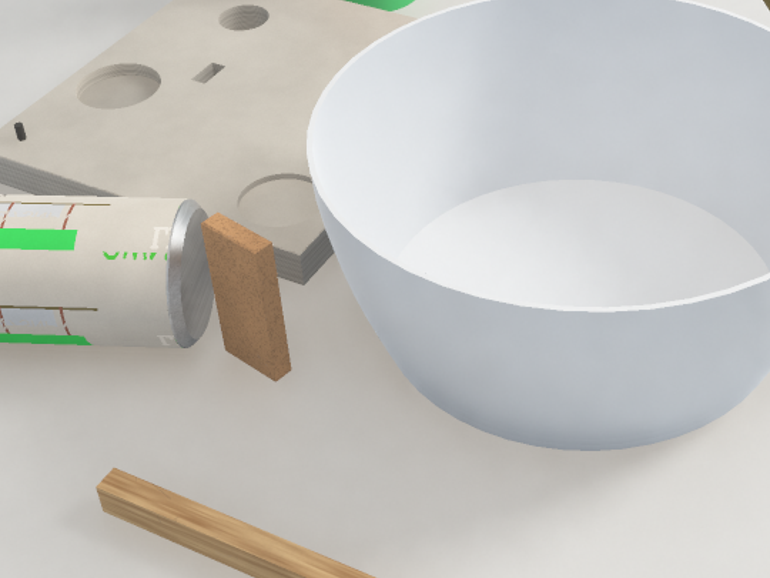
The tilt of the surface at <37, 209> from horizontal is 4 deg.
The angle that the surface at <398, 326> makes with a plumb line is 13 deg.
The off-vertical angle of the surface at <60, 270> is 40 deg.
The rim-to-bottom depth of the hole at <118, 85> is 0.8 cm.
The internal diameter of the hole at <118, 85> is 4.7 cm.
